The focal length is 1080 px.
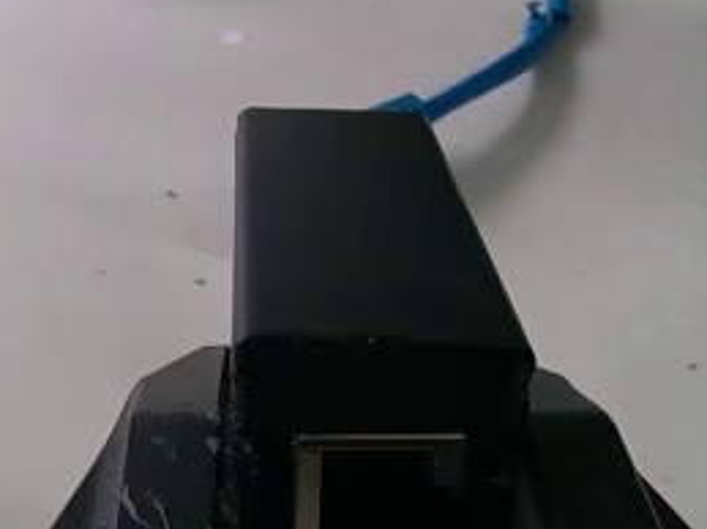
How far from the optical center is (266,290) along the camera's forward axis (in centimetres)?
7.9

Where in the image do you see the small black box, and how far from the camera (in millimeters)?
[367,276], 82 millimeters

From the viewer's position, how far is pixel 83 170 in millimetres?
192

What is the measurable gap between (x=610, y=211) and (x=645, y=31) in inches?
2.43

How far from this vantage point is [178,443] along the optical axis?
2.91 inches

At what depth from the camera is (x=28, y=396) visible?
15.0 centimetres

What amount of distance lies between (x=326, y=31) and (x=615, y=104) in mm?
61

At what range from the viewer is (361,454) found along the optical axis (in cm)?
7.5

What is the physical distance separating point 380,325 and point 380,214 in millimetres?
19

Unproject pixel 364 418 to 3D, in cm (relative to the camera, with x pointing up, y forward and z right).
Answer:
(-1.1, 7.4, 0.1)

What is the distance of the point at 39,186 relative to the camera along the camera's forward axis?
0.617 ft

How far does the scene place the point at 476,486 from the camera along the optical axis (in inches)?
2.99

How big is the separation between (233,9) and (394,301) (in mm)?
171

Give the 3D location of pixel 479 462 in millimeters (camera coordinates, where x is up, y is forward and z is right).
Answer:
(-14, 76, 9)

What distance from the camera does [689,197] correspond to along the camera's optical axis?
0.19 m
